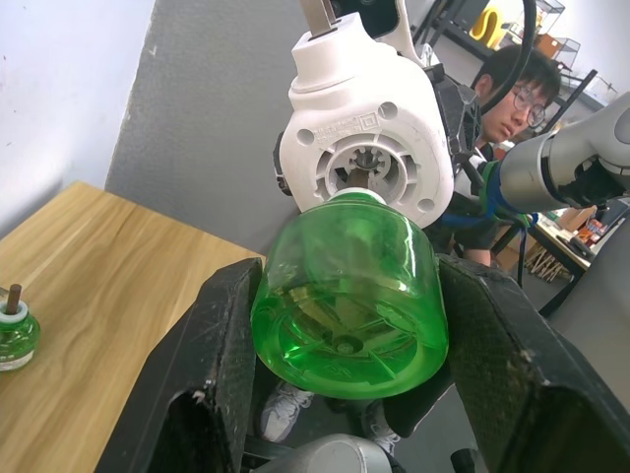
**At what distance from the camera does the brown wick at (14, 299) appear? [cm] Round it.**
30 centimetres

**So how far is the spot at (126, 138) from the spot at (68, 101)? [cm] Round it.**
23 centimetres

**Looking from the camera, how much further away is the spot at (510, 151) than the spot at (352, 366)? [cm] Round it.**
24 centimetres

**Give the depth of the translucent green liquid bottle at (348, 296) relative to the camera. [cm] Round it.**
8 centimetres

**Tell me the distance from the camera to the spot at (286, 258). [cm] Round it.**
9 centimetres

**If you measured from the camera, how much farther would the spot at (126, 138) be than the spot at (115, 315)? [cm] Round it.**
33 centimetres

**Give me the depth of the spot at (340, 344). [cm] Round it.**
9 centimetres

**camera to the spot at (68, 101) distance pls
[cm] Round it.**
49 centimetres

